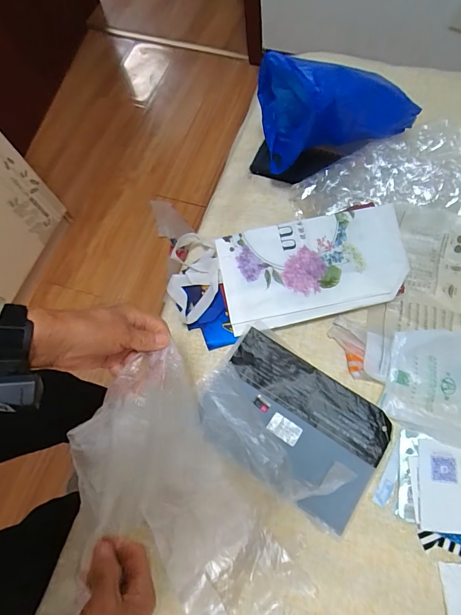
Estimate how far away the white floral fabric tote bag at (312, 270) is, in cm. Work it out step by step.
Edge pixels: (223, 287), (405, 250)
True span: about 32.4 cm
Apparent span = sqrt((405 - 223)^2 + (287 - 250)^2) = 186 px
Focal length: about 370 px
Distance = focal length * true span / apparent span = 370 * 32.4 / 186 = 64.5 cm
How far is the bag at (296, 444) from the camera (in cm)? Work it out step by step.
Edge pixels: (210, 376), (369, 480)
True span: about 29.2 cm
Apparent span = sqrt((369 - 210)^2 + (480 - 376)^2) = 190 px
Distance = focal length * true span / apparent span = 370 * 29.2 / 190 = 56.9 cm
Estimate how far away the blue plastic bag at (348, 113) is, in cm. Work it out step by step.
Edge pixels: (260, 110), (420, 110)
True span: about 27.4 cm
Apparent span = 420 - 260 = 160 px
Distance = focal length * true span / apparent span = 370 * 27.4 / 160 = 63.4 cm
